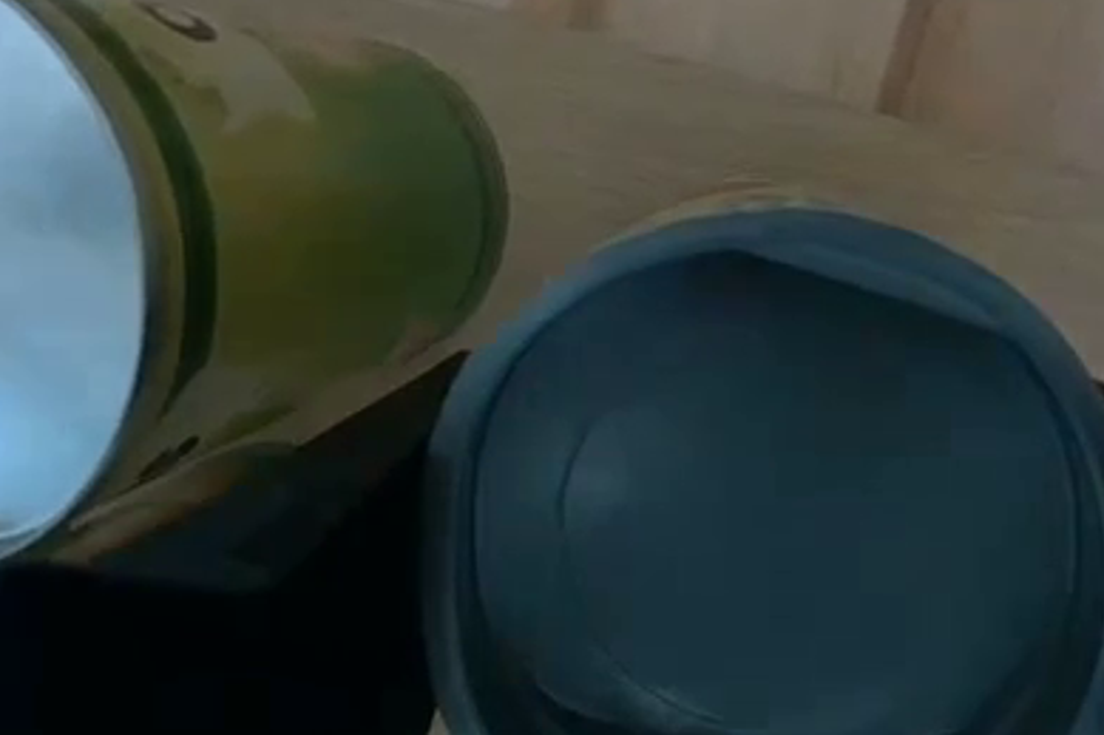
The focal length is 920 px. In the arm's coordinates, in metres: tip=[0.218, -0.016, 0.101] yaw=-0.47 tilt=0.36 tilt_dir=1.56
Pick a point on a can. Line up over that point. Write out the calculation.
Can: pixel (779, 481)
Going straight down, the gripper lands at: (769, 411)
Gap right in the picture ≈ 0.003 m
Gap up in the picture ≈ -0.003 m
Picture right, in the arm's axes = (cos(yaw), sin(yaw)) = (cos(-0.47), sin(-0.47)) = (0.892, -0.453)
Picture up, in the arm's axes = (-sin(yaw), cos(yaw)) = (0.453, 0.892)
Move = gap right * picture right + gap up * picture up = 0.003 * (0.892, -0.453) + (-0.003) * (0.453, 0.892) = (0.001, -0.004) m
Target = tip + move = (0.218, -0.016) + (0.001, -0.004) = (0.219, -0.020) m
Distance to move = sqrt(0.001^2 + (-0.004)^2) = 0.004 m
Lined up already (within 0.02 m)? 0.004 < 0.02, so yes
